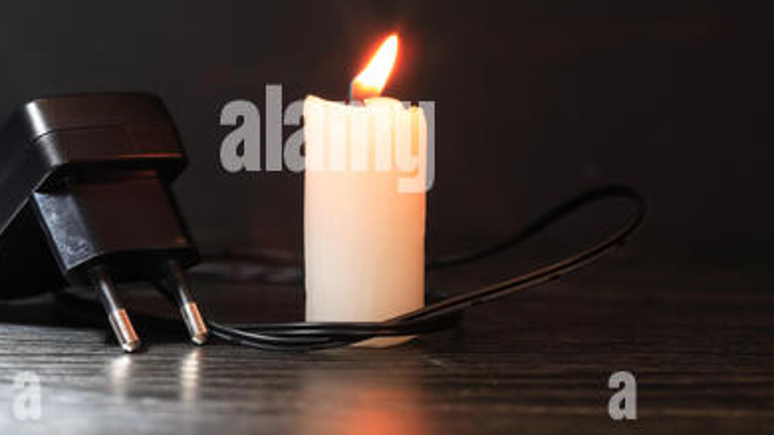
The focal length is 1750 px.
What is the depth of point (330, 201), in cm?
38.4
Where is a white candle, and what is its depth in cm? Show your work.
Location: (364, 209)
Edge pixels: (368, 344), (387, 70)
Size in pixels = √((387 − 368)² + (344 − 70)²) = 275 px
Actual size ≈ 6.0 cm
Distance from the camera = focal length × actual size ÷ size in pixels = 1750 × 6.0 ÷ 275 = 38.2 cm
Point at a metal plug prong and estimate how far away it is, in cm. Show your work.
Location: (116, 310)
Edge pixels: (96, 267), (133, 350)
Size in pixels = √((133 − 96)² + (350 − 267)²) = 91 px
Actual size ≈ 2.0 cm
Distance from the camera = focal length × actual size ÷ size in pixels = 1750 × 2.0 ÷ 91 = 38.5 cm
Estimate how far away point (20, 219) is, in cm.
38.4
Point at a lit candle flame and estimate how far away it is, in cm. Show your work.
Location: (376, 72)
Edge pixels: (356, 100), (397, 36)
Size in pixels = √((397 − 356)² + (100 − 36)²) = 76 px
Actual size ≈ 1.7 cm
Distance from the camera = focal length × actual size ÷ size in pixels = 1750 × 1.7 ÷ 76 = 39.1 cm
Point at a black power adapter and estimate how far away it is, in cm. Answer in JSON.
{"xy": [74, 207], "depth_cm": 37.6}
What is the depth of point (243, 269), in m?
0.504
